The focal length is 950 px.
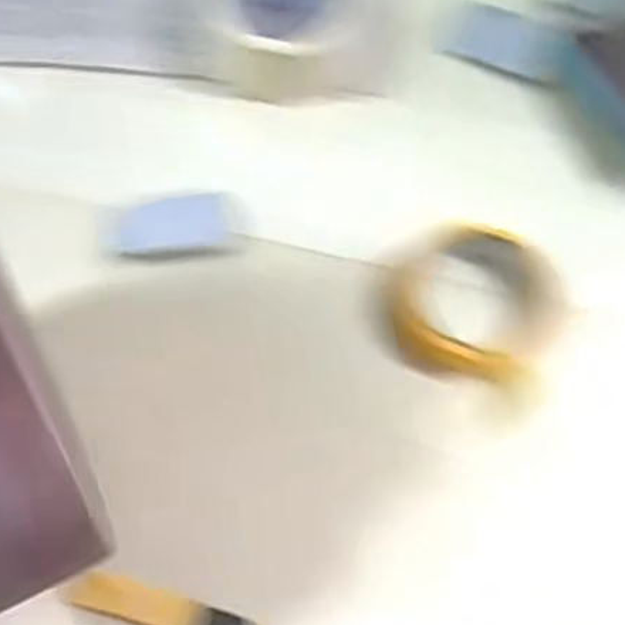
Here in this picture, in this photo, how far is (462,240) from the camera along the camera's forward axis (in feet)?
1.911

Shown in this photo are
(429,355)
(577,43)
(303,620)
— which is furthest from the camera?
(577,43)

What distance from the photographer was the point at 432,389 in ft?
1.826

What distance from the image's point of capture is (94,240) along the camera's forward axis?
0.583 meters

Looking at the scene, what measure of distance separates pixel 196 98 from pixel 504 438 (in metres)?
0.323

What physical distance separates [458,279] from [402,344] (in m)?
0.066

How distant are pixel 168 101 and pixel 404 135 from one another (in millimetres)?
173

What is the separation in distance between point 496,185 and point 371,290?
19.2 cm

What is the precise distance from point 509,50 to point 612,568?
1.155ft

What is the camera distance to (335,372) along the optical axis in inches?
22.08

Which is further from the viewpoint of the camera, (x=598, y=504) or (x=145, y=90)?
(x=145, y=90)

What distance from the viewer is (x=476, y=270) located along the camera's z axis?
59.4cm

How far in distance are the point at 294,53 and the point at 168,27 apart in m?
0.112

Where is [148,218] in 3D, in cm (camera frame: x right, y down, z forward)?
(-10.3, -5.9, 59.3)

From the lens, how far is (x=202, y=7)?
0.672m

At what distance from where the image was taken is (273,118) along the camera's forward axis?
0.688m

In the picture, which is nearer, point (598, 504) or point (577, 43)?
point (598, 504)

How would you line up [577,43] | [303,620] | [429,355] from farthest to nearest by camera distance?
1. [577,43]
2. [429,355]
3. [303,620]

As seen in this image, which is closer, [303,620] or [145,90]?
[303,620]

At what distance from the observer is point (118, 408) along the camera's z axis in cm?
54.2

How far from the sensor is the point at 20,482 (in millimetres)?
359

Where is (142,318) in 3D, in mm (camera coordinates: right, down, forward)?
(-102, 4, 571)

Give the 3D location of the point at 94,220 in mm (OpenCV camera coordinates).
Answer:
(-135, -57, 587)
